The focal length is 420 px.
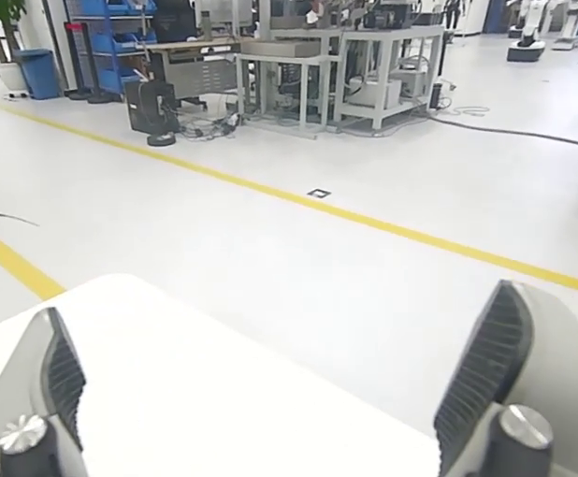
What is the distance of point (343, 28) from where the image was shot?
392.5cm

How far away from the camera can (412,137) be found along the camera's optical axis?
3897mm

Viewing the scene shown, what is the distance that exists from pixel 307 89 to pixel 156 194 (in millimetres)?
1971

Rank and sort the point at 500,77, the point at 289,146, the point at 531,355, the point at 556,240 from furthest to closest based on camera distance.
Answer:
the point at 500,77 → the point at 289,146 → the point at 556,240 → the point at 531,355

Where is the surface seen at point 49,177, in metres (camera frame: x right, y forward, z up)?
(-1.692, 2.875, 0.413)

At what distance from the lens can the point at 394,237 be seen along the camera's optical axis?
2263 mm

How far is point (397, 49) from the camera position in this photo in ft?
13.090

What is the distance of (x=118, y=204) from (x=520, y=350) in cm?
268.7

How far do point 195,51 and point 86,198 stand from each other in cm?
216.6

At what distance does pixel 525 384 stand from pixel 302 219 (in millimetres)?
2356

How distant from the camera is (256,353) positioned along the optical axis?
1.673ft

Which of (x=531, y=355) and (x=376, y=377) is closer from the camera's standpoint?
(x=531, y=355)

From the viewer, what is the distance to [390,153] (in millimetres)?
3474

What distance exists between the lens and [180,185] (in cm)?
283.1

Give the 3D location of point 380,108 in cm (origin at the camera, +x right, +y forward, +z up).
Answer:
(79.0, 389.4, 111.6)

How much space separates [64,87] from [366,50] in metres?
3.423

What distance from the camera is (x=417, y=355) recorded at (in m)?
1.481

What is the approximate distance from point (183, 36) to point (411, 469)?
4.582 metres

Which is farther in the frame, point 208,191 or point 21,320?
point 208,191

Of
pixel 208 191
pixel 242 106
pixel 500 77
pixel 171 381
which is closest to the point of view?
pixel 171 381

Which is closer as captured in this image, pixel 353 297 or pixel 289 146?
pixel 353 297

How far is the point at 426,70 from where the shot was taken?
14.459 ft

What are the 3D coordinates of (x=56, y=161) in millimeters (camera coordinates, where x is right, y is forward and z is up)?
(-1798, 3169, 574)
